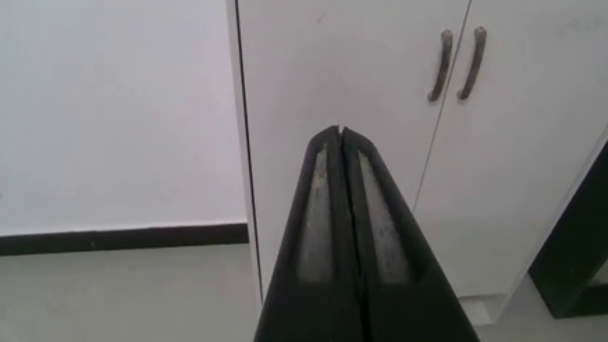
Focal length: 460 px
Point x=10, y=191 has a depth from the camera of 0.900 m.
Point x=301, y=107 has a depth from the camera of 0.494 m.
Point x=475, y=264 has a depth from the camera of 0.782 m.
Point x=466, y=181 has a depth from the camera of 0.622 m.
